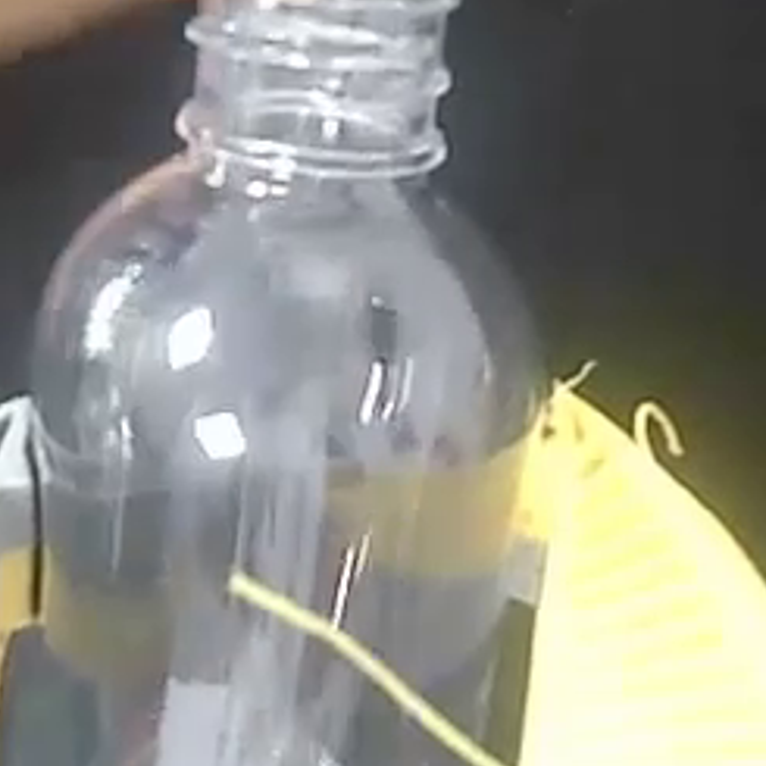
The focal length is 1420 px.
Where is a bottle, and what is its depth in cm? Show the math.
Position in the image: (289, 376)
Endpoints: (38, 476), (512, 515)
Size in pixels = √((512 - 38)² + (515 - 476)²) = 476 px
True size ≈ 3.8 cm
Depth = focal length · true size / size in pixels = 1420 · 3.8 / 476 = 11.3 cm
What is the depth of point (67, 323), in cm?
11.9
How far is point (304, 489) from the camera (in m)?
0.107
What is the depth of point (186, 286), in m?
0.112
